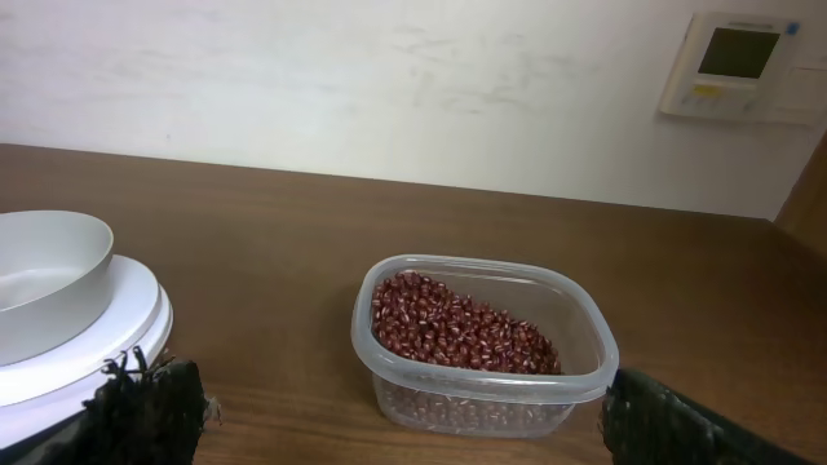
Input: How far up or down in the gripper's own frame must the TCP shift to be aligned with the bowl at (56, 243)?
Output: Down: 63 millimetres.
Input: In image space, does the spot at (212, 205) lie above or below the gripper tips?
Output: Above.
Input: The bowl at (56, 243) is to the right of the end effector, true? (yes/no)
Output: No.
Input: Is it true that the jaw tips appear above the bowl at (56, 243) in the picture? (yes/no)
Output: No.
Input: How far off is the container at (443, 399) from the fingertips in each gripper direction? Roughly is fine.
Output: Right: 19 millimetres / down: 120 millimetres / forward: 110 millimetres.
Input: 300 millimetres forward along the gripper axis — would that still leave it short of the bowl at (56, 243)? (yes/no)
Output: No.
